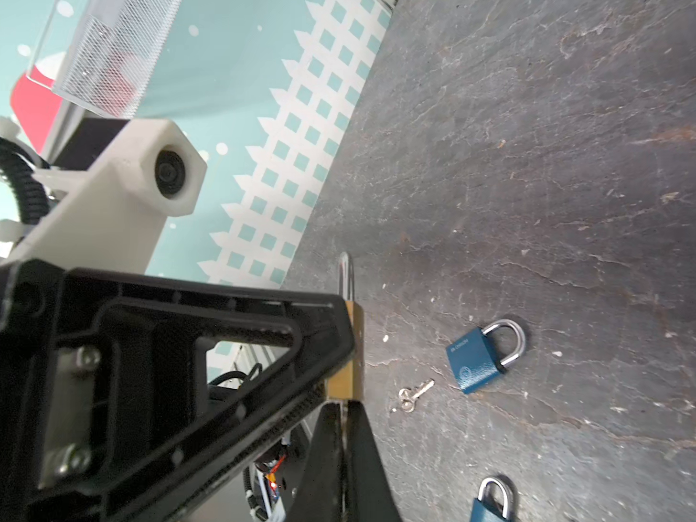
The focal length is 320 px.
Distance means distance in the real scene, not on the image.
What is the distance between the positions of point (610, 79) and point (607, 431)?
236 millimetres

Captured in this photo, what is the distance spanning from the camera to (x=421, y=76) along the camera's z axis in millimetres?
468

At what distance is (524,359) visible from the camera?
23.8 centimetres

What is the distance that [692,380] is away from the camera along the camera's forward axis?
0.556ft

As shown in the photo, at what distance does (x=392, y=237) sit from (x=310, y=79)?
17.49 inches

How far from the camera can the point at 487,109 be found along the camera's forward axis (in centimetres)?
34.0

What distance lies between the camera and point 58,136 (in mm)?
489

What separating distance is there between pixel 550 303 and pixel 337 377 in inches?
8.30

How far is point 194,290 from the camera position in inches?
3.48

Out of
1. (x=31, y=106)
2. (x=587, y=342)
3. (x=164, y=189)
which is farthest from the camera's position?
(x=31, y=106)

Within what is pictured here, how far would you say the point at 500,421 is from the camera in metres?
0.24

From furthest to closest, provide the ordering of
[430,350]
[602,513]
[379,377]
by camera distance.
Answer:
[379,377]
[430,350]
[602,513]

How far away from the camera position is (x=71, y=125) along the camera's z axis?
0.49 metres

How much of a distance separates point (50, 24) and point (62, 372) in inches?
26.04

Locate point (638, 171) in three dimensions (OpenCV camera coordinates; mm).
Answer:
(194, -56, 213)

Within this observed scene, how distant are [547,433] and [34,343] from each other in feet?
0.85

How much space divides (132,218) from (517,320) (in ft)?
0.84

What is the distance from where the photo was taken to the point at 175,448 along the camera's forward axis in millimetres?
75

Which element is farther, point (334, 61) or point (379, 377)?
point (334, 61)

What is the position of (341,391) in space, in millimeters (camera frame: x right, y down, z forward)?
(-2, 31, 85)

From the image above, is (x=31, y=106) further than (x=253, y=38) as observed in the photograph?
No

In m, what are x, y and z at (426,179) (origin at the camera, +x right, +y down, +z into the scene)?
(0.095, -0.094, 0.388)

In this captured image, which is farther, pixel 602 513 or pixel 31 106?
pixel 31 106
